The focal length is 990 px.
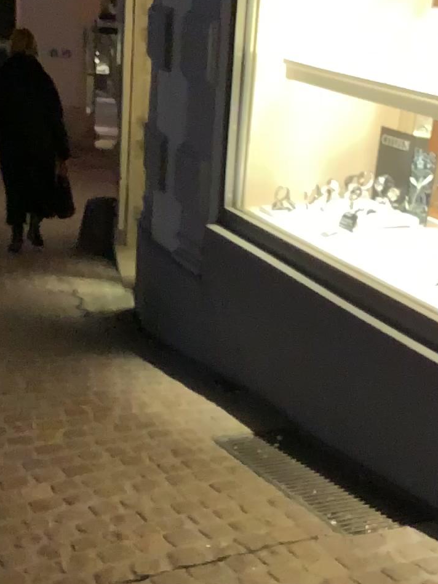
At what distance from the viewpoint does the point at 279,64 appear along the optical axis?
164 inches

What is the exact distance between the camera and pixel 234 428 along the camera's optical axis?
11.9 ft

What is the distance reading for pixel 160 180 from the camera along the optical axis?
4.81m

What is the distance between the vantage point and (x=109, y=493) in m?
3.00

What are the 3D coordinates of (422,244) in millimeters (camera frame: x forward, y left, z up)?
(3779, -770, 176)

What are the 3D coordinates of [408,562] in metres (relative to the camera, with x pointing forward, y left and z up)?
(2.59, -0.51, -0.72)

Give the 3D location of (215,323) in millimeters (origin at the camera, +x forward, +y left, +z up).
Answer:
(4248, 16, -134)

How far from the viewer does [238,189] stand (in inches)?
167

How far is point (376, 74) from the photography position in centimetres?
368

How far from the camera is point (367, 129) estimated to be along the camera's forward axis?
447cm

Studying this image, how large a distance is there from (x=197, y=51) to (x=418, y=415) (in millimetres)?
2043

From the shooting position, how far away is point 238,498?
2.99 m

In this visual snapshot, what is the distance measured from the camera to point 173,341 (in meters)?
4.65
